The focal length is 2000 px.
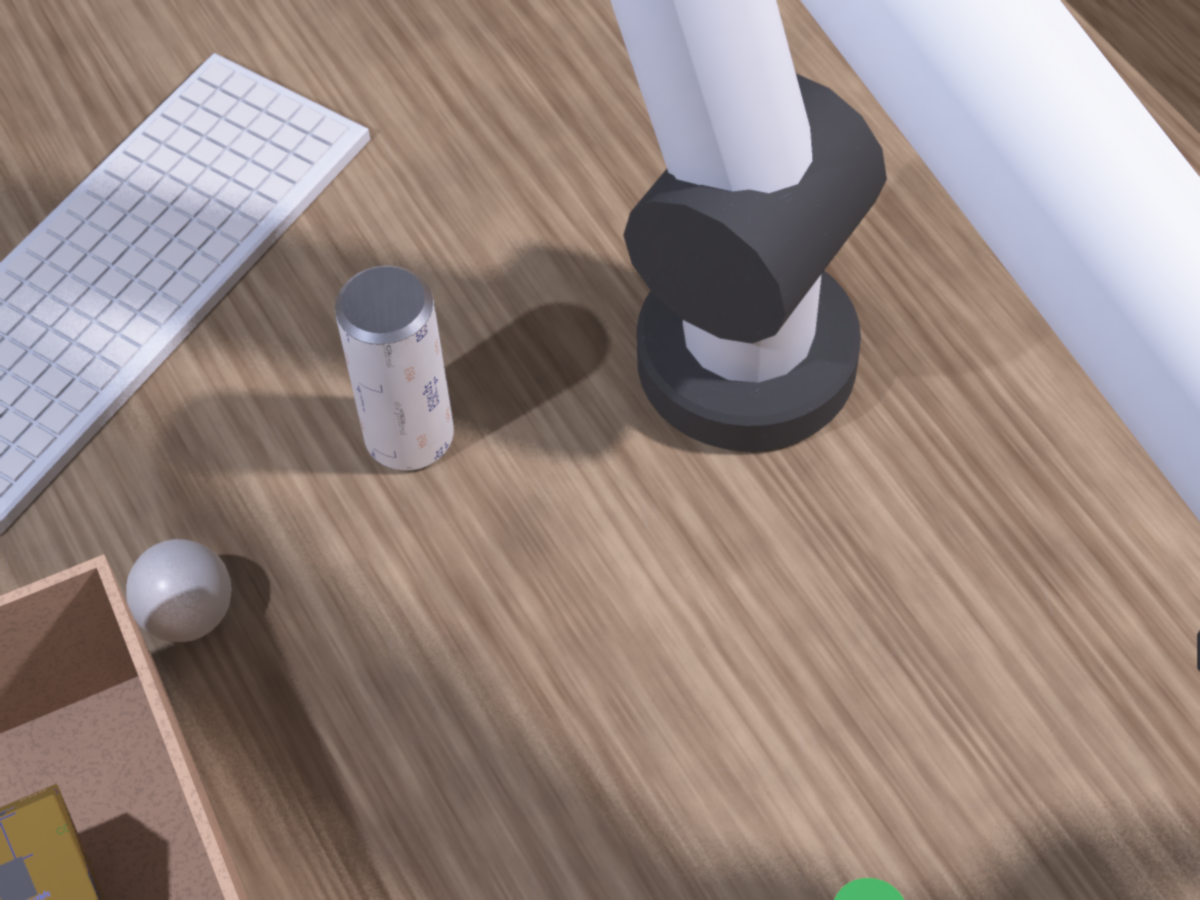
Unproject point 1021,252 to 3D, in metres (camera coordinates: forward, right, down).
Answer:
(0.750, 0.158, -0.074)

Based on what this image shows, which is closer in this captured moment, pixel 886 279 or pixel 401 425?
pixel 401 425

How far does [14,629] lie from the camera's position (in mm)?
1014

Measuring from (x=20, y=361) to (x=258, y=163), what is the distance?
0.660 feet

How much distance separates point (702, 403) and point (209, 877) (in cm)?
37.9

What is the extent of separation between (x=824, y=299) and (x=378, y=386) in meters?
0.277

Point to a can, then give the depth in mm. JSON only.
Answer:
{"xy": [395, 366], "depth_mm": 1082}

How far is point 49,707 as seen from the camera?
108.5 cm

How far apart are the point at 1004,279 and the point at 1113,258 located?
517 mm

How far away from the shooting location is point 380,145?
4.308 ft

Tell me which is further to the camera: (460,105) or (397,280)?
(460,105)

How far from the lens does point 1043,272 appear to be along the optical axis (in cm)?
74.7

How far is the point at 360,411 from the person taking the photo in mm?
1138

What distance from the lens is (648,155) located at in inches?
51.27

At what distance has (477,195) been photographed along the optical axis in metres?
1.287

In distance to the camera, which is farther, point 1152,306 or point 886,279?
point 886,279

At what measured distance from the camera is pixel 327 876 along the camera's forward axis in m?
1.038

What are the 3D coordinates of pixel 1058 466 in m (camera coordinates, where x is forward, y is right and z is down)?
(1.163, 0.267, 0.010)
